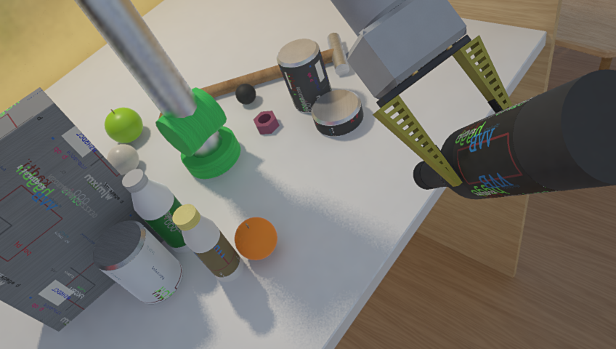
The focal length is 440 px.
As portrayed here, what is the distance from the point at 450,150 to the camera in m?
0.34

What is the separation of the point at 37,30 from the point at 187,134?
26.29 inches

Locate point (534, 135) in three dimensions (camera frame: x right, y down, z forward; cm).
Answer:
(12.4, -2.1, 24.3)

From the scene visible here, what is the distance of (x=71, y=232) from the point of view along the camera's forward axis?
0.59 meters

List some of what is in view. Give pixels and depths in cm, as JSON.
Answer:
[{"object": "bulb", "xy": [123, 158], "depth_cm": 79.0}, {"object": "bottle", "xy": [208, 243], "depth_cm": 55.2}, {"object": "hammer", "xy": [275, 73], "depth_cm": 87.2}, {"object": "ball", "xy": [245, 94], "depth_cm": 83.3}]

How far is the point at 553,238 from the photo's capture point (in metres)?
1.49

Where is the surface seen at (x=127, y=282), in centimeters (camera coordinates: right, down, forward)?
(-23.3, 13.9, 57.4)

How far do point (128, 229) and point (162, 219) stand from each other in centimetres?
4.7

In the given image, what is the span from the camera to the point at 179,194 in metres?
0.76

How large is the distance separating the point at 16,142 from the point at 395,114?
0.53m

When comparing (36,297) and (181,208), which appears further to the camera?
(36,297)

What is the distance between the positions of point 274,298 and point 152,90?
34.4 centimetres

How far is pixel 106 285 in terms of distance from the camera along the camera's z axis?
0.66 meters

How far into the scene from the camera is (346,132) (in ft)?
2.40

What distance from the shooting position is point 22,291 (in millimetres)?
577

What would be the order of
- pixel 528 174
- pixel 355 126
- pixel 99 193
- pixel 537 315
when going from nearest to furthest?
pixel 528 174
pixel 99 193
pixel 355 126
pixel 537 315

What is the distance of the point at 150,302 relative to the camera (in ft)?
2.03

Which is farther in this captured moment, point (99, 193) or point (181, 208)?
point (99, 193)
